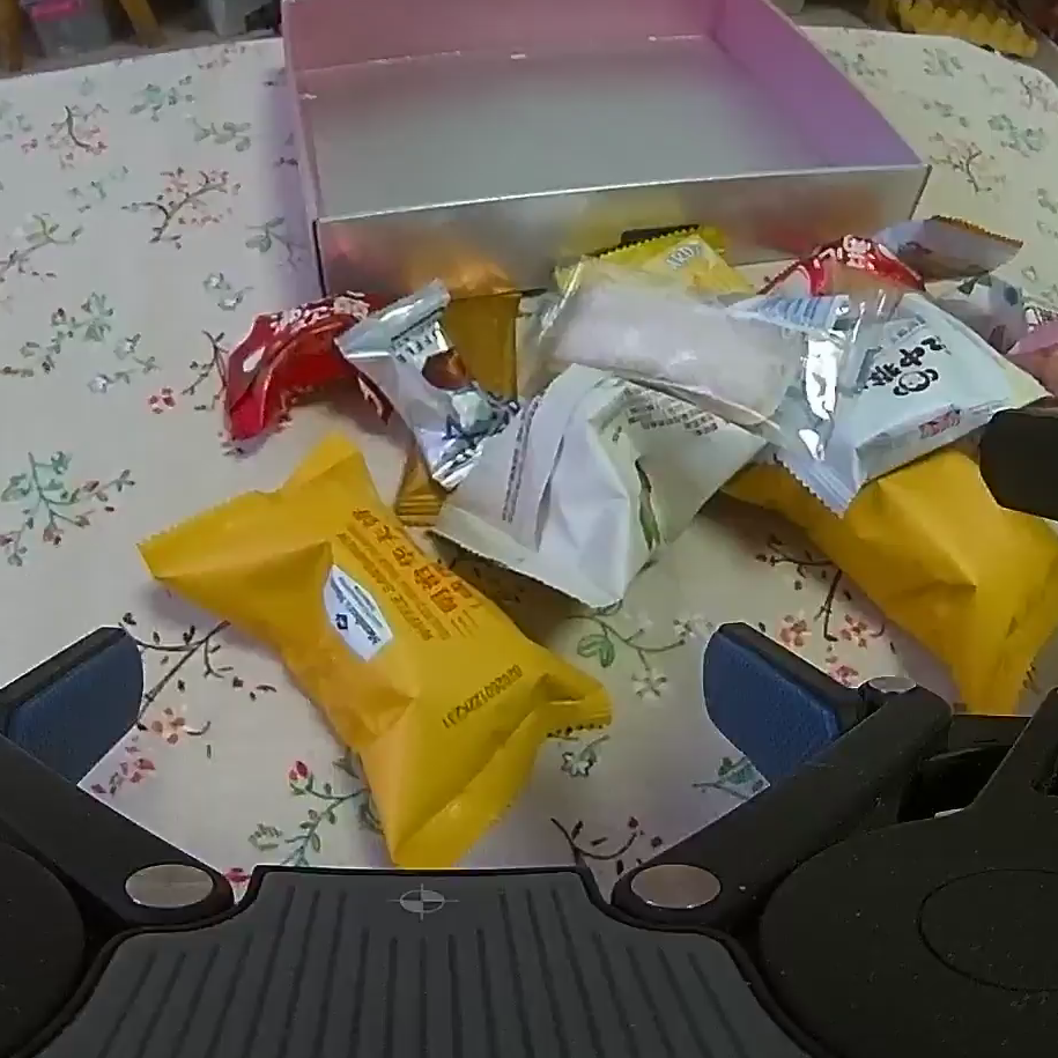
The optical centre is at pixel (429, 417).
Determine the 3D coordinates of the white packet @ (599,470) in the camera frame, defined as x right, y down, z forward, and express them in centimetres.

(4.3, 1.1, 21.2)

